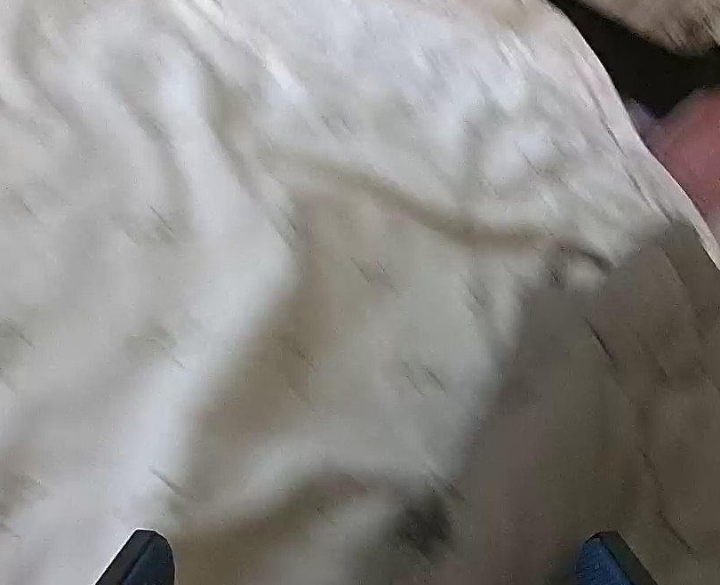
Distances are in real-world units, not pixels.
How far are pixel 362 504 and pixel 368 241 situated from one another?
0.121 metres

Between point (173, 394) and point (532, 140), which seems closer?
point (173, 394)

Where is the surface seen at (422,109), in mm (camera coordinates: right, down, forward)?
(41, -125, 356)

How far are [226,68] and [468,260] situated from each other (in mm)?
163

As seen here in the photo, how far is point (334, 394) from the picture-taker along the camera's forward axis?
18.6 cm

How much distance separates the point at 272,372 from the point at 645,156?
1.725ft

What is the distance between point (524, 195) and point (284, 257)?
227 mm

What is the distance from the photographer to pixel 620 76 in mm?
582

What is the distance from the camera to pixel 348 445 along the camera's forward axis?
17.4 centimetres

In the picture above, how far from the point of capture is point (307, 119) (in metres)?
0.275

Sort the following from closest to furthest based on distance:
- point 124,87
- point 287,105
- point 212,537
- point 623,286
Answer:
point 212,537 → point 623,286 → point 124,87 → point 287,105

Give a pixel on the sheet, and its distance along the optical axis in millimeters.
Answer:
[23, 235], 156 millimeters

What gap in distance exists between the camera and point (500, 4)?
532 mm

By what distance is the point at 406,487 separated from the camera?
0.170 m

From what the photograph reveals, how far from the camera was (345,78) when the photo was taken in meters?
0.327

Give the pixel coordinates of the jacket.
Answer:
(666, 432)

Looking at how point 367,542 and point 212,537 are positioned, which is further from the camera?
point 367,542

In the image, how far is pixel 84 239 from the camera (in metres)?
0.169

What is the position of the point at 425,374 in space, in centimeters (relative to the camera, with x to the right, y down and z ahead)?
(2.6, 3.3, 21.7)
